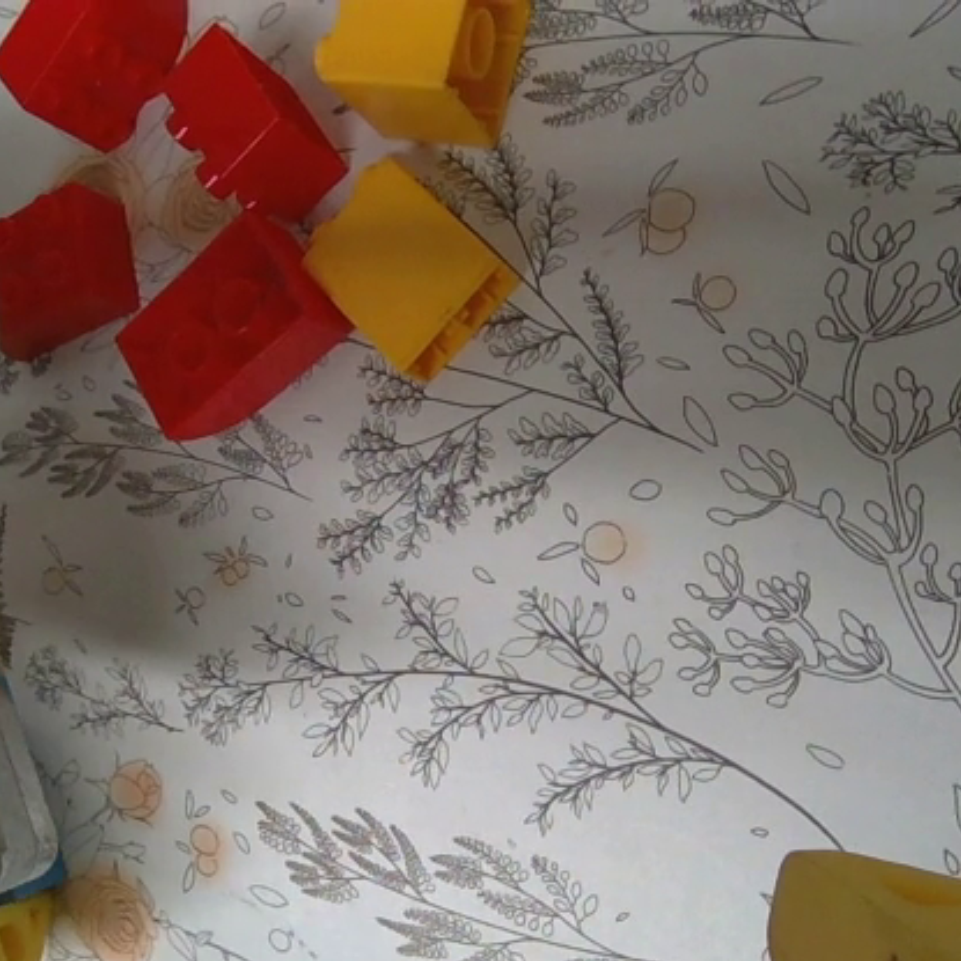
If you subtract the horizontal image position of the orange-yellow lego seen at (422, 68) from that of the red lego seen at (244, 323), measured from the left edge, is the result positive? No
To tow the orange-yellow lego seen at (422, 68) farther from the red lego seen at (244, 323), which way should the robot drag it, left or right? Right
Treating the image as a 2D array with row 0 at the bottom, is the orange-yellow lego seen at (422, 68) in a lower-numbered row than the red lego seen at (244, 323)? No
